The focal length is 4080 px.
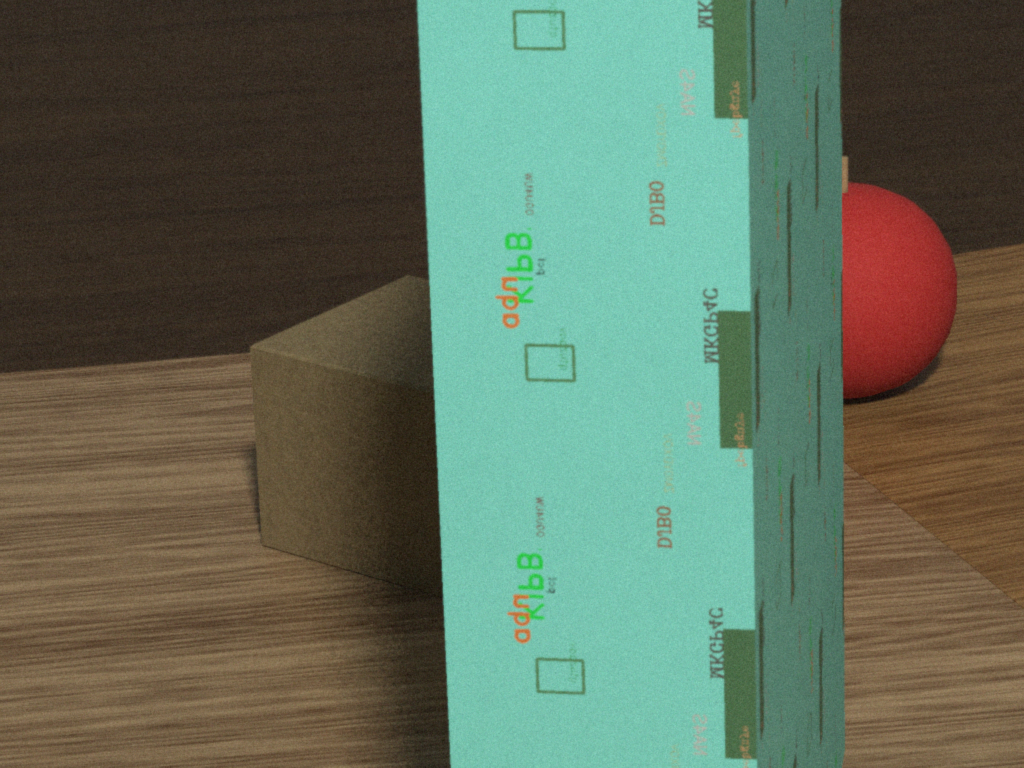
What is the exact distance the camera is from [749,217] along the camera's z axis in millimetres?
716

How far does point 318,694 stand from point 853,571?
0.499 ft

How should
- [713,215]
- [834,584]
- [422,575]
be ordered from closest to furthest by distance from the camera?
[713,215]
[834,584]
[422,575]

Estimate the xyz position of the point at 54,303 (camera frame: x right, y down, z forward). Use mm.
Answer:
(-440, -77, 3926)

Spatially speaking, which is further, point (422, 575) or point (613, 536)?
point (422, 575)

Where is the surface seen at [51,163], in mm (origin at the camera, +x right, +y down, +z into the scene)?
(-490, -234, 4338)

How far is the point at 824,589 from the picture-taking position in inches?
35.35

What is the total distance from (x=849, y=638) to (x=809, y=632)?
17.0cm

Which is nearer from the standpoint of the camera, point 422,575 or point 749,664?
point 749,664

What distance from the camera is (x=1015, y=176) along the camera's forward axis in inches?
164.83

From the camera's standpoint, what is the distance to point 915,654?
40.15 inches

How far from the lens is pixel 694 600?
74.4 centimetres

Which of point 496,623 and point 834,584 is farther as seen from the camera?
point 834,584

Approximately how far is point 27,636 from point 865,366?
260 mm

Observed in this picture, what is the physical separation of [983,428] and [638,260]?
1.483 feet

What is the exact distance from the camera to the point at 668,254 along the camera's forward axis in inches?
28.37

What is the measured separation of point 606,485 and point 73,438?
18.13 inches

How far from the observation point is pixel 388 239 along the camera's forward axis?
13.348 feet

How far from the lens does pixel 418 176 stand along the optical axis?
4.25 meters

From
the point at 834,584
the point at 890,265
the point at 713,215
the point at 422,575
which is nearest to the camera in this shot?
the point at 713,215

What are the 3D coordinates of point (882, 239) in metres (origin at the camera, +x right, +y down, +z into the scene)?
(0.105, -0.041, 1.154)

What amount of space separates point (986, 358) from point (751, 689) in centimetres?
47.6

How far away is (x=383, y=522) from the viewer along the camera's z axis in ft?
3.50
